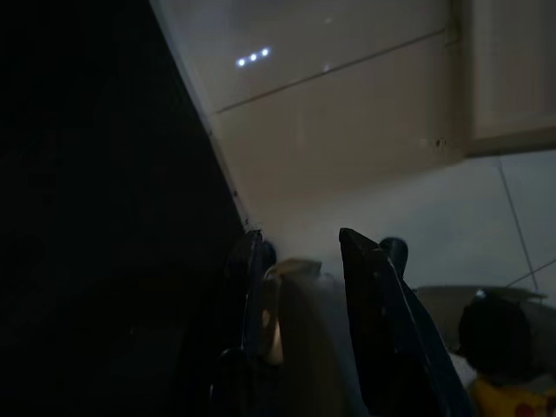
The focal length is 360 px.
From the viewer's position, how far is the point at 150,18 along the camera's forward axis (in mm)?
573

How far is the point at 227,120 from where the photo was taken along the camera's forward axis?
625 millimetres

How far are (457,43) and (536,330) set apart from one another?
1.908ft

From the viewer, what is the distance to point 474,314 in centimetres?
36.2

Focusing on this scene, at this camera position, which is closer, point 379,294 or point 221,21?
point 379,294

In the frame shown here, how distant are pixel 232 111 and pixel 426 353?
606 millimetres

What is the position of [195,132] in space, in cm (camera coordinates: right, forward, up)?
(-15.1, 61.0, 13.7)

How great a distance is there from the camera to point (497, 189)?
0.756 metres

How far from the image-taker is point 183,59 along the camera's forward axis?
59.6 cm

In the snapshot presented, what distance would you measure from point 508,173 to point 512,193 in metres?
0.047

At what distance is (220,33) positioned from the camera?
1.981 feet

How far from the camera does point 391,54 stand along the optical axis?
2.176 feet

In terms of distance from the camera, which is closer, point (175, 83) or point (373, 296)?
point (373, 296)

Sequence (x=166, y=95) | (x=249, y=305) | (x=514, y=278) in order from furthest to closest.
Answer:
(x=514, y=278)
(x=166, y=95)
(x=249, y=305)

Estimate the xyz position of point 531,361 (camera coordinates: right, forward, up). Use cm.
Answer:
(22.9, 31.9, -13.9)

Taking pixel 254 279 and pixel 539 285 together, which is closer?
pixel 254 279

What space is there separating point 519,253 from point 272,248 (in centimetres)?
56.9

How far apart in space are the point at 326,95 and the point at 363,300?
24.38 inches

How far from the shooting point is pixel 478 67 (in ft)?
2.178

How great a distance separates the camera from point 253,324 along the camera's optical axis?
72 millimetres

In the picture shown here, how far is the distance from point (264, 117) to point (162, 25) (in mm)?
228

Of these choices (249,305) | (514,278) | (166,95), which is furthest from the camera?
(514,278)

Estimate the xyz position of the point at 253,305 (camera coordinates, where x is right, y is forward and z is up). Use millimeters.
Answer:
(-6, 75, -20)
